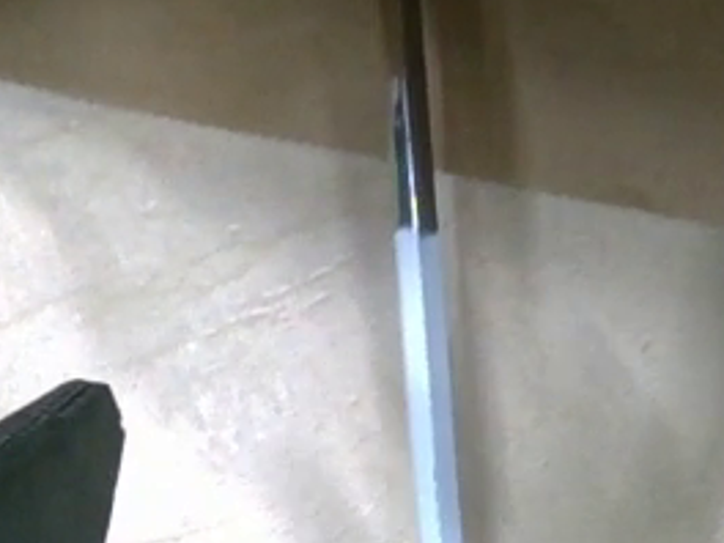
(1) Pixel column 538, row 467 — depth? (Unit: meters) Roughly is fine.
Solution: 0.20 m.
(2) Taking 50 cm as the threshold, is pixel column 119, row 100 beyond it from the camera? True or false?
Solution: False.
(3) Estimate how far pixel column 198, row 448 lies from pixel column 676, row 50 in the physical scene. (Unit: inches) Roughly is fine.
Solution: 4 in.
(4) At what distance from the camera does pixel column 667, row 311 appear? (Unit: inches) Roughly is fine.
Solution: 8 in.
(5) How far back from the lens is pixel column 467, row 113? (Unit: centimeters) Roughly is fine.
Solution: 20 cm.
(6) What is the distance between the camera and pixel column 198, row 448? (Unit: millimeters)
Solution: 212 mm.
